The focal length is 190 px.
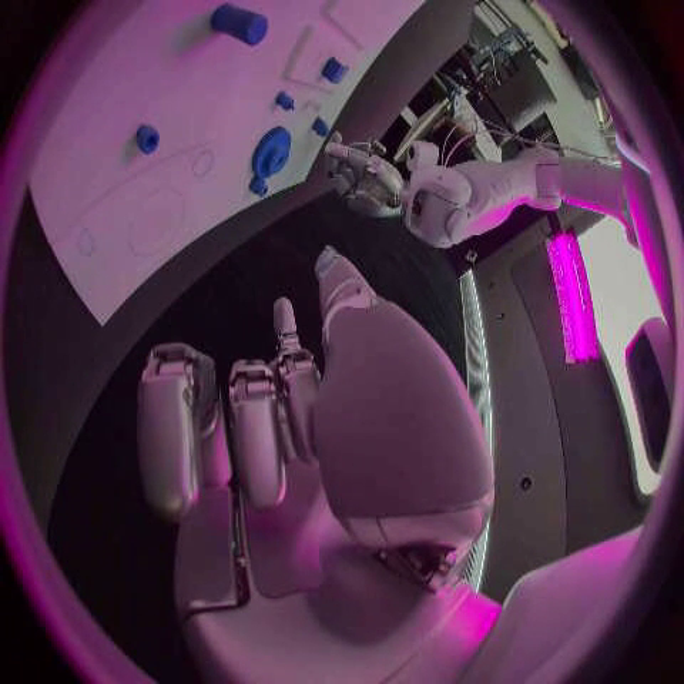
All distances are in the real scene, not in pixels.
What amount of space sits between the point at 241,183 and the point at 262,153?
4.4 centimetres

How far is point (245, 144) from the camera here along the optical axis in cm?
15.2

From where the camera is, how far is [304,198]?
0.434 m

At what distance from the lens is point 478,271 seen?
231.9 centimetres

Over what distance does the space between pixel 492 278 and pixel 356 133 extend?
102.36 inches

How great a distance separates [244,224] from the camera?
0.288 metres

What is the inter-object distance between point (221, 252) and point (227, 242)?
17mm

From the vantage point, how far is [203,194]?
0.151 meters

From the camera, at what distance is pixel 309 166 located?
1.025 ft

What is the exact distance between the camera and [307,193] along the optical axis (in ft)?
1.394

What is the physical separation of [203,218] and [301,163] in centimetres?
19.7

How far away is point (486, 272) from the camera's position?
2145 millimetres

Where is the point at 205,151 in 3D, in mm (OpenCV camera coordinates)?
(-119, -138, 116)

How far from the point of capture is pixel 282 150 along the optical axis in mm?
190

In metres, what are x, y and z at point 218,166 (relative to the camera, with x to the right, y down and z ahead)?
(-0.121, -0.144, 0.143)

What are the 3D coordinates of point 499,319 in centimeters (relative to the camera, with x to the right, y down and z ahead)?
(174.7, -19.1, 163.3)
